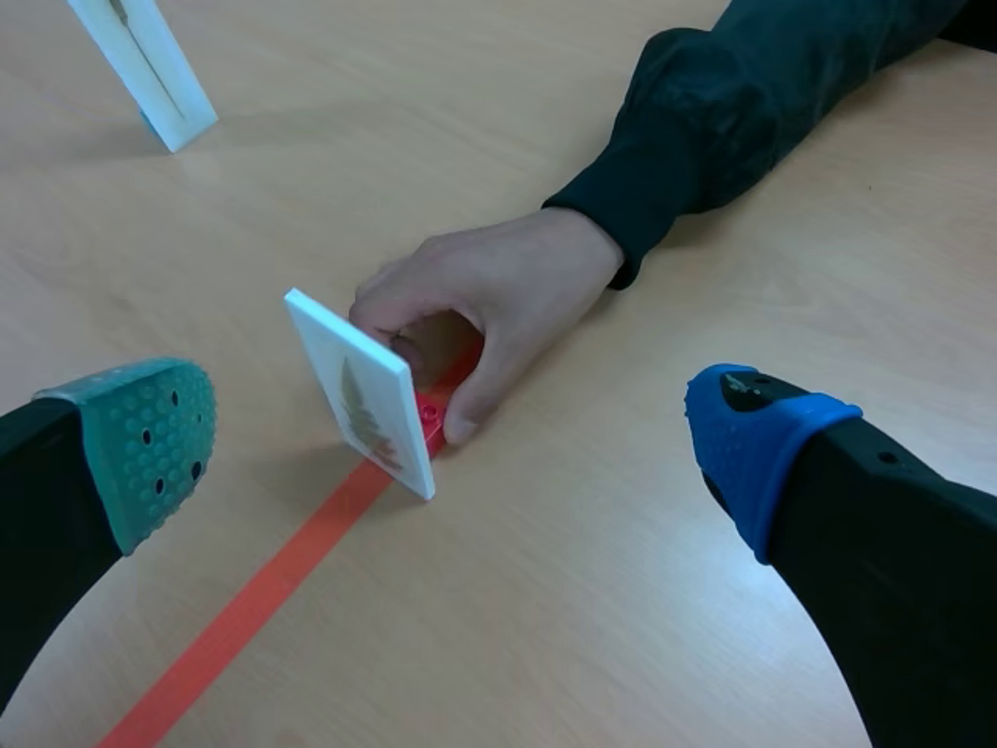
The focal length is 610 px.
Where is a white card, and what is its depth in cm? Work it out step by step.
Location: (130, 30)
Edges: (120, 77), (175, 40)
Size in pixels = sqrt((175 - 120)**2 + (77 - 40)**2) = 66 px
Real size ~ 4.5 cm
Depth = focal length * real size / size in pixels = 610 * 4.5 / 66 = 41.6 cm
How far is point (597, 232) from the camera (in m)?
0.30
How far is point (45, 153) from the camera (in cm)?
47.0
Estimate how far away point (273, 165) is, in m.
0.44
